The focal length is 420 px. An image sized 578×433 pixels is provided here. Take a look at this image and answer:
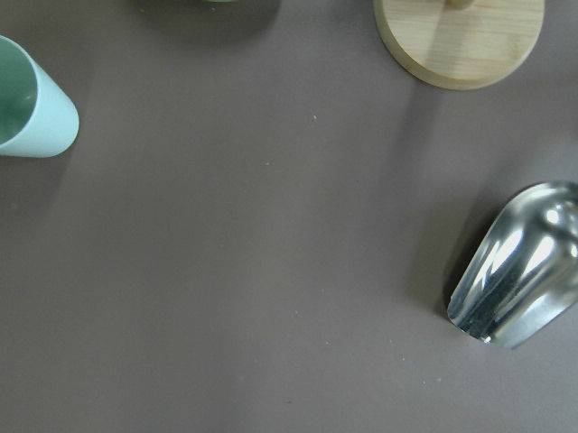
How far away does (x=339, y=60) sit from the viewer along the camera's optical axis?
1.180 ft

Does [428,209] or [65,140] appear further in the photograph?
[428,209]

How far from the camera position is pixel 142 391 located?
342 millimetres

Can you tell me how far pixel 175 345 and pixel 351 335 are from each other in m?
0.147

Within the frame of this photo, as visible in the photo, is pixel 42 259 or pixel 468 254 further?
pixel 468 254

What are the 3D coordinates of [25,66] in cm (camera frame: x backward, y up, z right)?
(-29.6, 10.6, -18.8)

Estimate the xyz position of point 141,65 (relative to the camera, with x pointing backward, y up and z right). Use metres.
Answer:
(-0.347, 0.125, -0.124)

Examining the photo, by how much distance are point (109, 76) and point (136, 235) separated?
134mm

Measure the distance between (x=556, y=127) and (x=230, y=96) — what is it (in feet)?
0.949

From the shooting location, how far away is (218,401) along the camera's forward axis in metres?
0.346

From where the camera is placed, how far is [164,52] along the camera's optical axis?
13.74 inches

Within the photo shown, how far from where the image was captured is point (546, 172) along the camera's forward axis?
0.370 meters

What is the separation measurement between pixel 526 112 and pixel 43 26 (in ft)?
1.372

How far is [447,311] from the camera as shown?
359mm

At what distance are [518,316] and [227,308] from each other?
0.242m

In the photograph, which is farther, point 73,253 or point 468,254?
point 468,254

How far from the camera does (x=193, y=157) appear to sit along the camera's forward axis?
0.349 meters

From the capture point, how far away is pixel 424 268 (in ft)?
1.184

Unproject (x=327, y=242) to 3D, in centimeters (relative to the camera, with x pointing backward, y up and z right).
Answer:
(-35.5, -2.3, 3.2)

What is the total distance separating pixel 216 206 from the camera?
34.9 cm

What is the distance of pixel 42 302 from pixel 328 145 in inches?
10.54
